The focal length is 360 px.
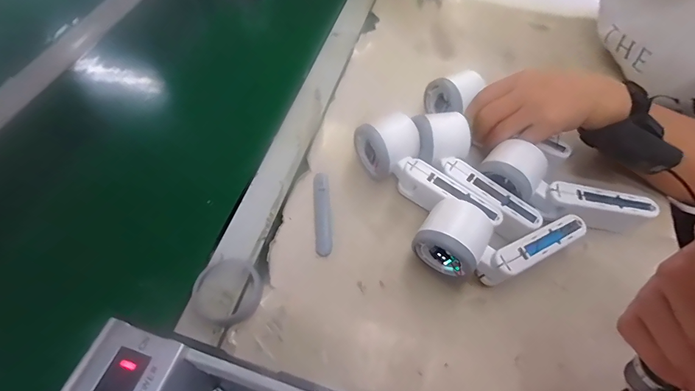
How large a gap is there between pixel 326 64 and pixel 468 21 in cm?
24.2

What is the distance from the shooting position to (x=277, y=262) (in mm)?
330

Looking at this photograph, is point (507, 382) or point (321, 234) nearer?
point (507, 382)

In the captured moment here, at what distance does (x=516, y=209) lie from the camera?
341 millimetres

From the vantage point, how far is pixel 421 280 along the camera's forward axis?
33.6 cm

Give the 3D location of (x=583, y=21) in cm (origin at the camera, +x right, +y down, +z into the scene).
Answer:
(36.3, -26.8, 56.7)

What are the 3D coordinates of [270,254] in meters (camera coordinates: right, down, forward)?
(-0.071, 0.054, 0.332)

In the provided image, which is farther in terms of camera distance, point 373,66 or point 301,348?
point 373,66

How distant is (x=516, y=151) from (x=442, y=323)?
0.186 meters

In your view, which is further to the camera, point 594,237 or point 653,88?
point 653,88

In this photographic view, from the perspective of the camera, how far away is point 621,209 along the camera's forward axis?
0.339 metres

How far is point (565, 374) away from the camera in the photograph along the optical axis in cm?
29.2

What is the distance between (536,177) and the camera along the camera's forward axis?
36.0 cm

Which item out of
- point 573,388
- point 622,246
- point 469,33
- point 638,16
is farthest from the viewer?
point 469,33

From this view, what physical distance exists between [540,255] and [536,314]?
0.178 ft

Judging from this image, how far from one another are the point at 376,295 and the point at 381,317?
0.77 inches

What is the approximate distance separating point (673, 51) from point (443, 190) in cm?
34.0

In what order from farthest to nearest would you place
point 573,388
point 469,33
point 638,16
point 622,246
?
point 469,33
point 638,16
point 622,246
point 573,388

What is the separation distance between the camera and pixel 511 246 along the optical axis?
1.034 feet

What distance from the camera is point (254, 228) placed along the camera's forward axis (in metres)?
0.353

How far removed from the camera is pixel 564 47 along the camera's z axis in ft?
1.751

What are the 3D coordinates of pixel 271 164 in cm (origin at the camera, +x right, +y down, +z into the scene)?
(-8.3, -3.4, 39.5)

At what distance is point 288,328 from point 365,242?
109 millimetres
